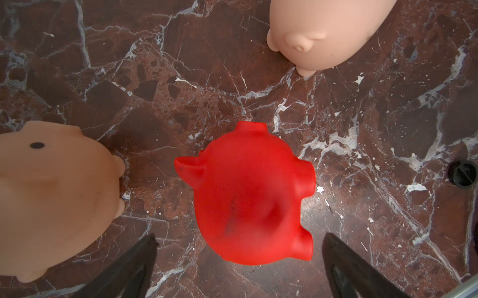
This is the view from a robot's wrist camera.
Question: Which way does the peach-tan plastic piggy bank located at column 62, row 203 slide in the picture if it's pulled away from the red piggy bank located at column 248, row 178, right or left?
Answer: left

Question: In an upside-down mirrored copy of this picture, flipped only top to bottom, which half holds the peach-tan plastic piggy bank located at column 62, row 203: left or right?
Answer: left

